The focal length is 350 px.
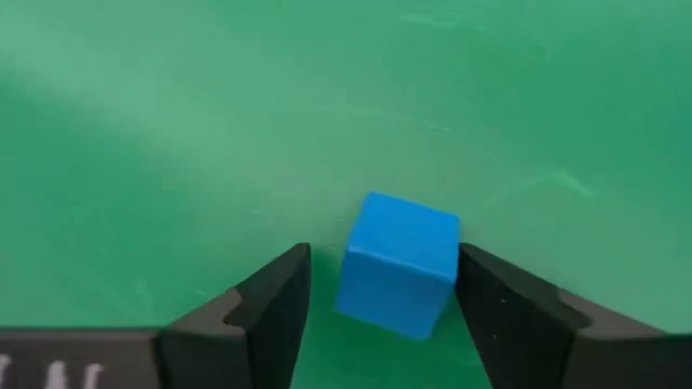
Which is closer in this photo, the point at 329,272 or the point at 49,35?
the point at 329,272

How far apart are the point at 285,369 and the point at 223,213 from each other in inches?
2.25

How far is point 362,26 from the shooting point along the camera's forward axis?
4.74 inches

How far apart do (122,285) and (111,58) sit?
0.085 m

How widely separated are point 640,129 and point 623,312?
0.179ft

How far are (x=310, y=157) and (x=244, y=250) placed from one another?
37 mm

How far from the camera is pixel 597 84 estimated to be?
0.353 ft

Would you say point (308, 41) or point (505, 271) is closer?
point (505, 271)

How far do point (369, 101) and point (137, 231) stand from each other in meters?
0.090

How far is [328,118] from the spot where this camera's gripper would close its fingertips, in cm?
4.8

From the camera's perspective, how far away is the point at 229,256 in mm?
114

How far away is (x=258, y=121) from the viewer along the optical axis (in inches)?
4.71

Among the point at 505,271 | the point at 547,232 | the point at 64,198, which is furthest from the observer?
the point at 64,198

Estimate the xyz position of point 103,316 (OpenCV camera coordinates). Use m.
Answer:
(-0.081, 0.040, 0.116)

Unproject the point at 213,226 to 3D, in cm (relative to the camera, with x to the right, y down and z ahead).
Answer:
(-4.4, 1.0, 11.6)

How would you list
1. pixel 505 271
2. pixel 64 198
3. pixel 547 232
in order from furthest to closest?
1. pixel 64 198
2. pixel 547 232
3. pixel 505 271

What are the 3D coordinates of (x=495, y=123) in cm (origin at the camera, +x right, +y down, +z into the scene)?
(4.7, -2.3, 11.0)

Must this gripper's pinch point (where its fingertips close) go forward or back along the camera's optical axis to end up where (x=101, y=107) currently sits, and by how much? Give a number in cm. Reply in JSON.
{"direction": "forward", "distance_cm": 1.9}

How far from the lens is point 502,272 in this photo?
8.1 centimetres

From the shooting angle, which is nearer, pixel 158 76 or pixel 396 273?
pixel 396 273

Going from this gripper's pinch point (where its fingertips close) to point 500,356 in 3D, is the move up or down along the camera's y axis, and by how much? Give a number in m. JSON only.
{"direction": "down", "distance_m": 0.018}

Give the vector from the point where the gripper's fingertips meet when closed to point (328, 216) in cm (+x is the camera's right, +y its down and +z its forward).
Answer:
(-1.6, -1.2, 0.2)

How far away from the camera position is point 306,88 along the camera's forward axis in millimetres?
119

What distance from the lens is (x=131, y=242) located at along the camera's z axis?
118mm

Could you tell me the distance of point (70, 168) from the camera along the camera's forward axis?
0.126 metres

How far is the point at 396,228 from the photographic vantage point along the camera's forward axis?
0.320 feet

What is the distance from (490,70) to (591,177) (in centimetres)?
4.5
